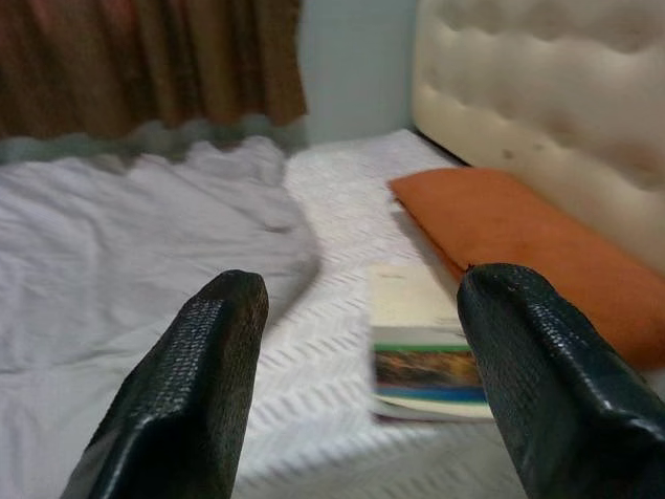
Q1. Compute the depth of point <89, 183> in camera coordinates. Give it in inches. A rough figure will do. Reply in plain English.
A1. Its depth is about 41 inches.

Q2. what depth is point <32, 219> at
Give it in inches. A rough figure will do. Reply in plain English.
A2. Its depth is about 36 inches.

Q3. is point <641, 195> more distant from the lens than point <47, 460>
(Y/N)
A3. Y

Q4. What depth does the camera see point <123, 310> at? Give it in inches. A rough figure will do. Reply in plain English.
A4. 25 inches.

Q5. Point <639, 330> and point <512, 183>: which one is nearer to the camera? Reply in plain English.
A5. Point <639, 330> is nearer the lens.

